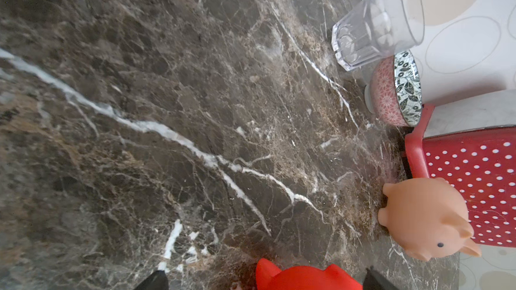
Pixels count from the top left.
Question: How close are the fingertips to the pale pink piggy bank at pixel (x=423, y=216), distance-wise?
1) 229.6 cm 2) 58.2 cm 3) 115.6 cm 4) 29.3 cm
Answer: 4

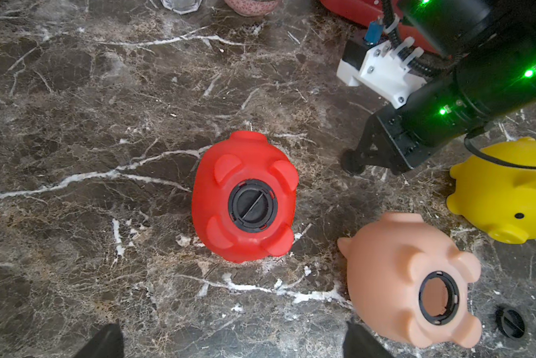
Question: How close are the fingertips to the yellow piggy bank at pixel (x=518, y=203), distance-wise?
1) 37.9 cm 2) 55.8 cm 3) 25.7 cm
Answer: 1

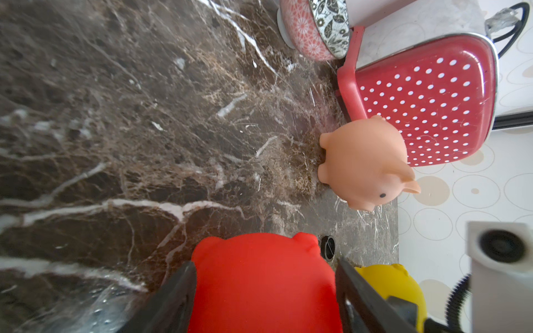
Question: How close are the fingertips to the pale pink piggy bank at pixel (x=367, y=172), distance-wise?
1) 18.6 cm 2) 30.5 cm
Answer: 1

